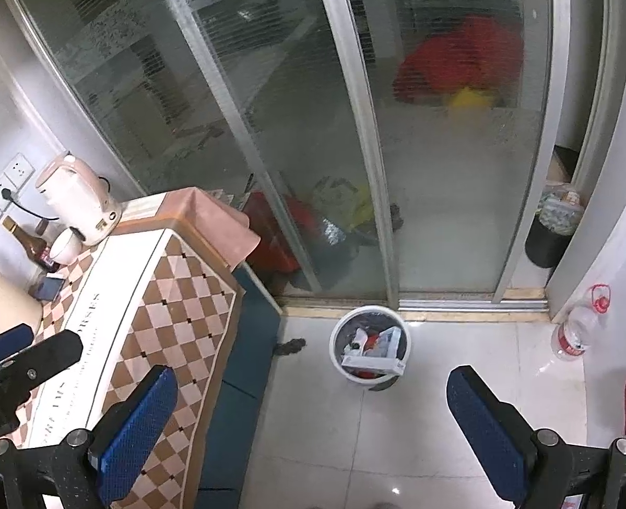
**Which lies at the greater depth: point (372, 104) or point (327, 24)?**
Point (372, 104) is further away.

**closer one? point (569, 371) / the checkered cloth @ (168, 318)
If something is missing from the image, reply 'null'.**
The checkered cloth @ (168, 318).

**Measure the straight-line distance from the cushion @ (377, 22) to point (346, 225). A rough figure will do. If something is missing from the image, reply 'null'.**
null

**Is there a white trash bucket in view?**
yes

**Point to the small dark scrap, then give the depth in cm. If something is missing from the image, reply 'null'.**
(291, 345), 142 cm

